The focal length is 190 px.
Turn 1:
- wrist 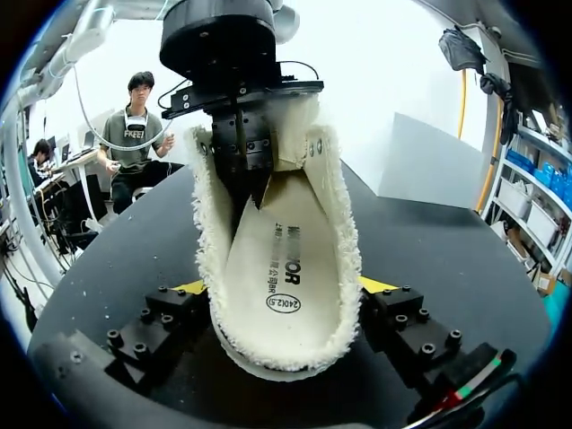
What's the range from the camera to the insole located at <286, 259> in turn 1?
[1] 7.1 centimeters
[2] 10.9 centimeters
[2]
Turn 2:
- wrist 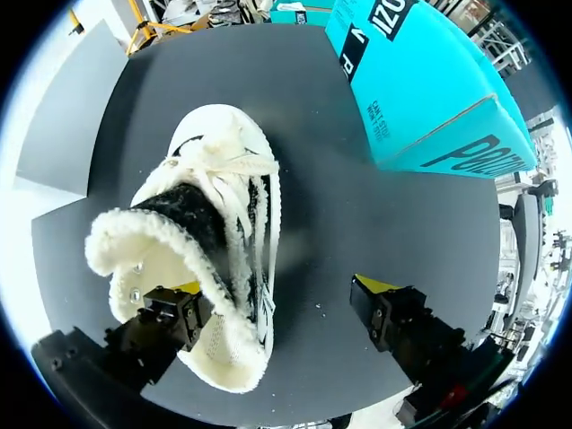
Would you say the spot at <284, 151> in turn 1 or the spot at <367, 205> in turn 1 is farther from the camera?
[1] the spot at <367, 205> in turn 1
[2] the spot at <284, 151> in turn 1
[1]
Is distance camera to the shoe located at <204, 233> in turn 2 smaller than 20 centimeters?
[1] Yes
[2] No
[1]
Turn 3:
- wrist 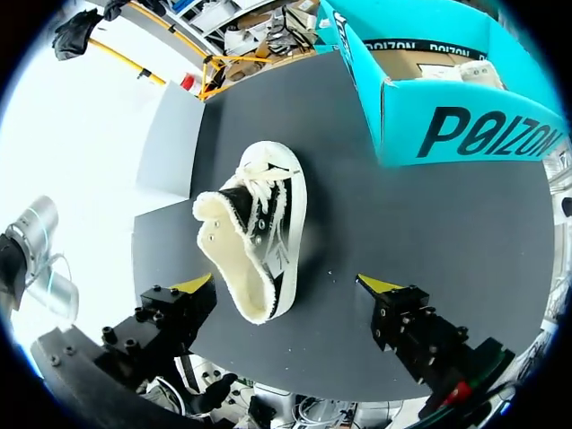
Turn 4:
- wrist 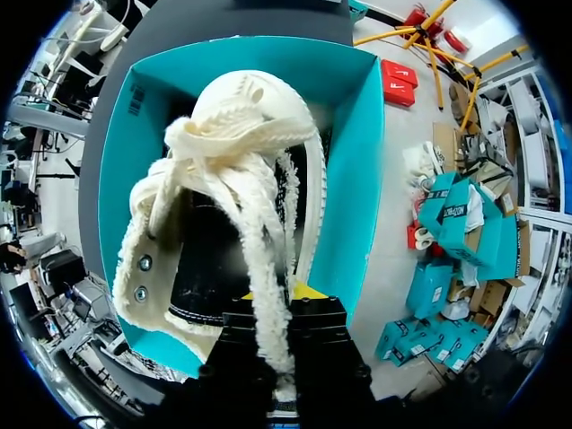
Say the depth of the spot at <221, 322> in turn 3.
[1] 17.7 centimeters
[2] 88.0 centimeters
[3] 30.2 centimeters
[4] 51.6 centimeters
[3]
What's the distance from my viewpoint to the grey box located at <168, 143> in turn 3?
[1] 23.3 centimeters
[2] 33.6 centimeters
[2]
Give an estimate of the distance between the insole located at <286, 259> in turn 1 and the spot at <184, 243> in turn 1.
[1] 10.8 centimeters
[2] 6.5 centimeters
[1]
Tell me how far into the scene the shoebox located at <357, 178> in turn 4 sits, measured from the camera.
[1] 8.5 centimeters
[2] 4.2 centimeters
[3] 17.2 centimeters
[3]
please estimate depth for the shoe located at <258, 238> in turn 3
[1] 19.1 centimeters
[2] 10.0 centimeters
[1]
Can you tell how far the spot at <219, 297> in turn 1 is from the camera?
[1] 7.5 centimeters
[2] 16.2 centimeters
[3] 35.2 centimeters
[1]
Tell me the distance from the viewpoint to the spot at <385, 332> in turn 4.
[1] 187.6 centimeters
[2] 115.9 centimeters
[2]
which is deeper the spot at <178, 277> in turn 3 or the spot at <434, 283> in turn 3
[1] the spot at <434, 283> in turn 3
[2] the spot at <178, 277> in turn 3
[2]
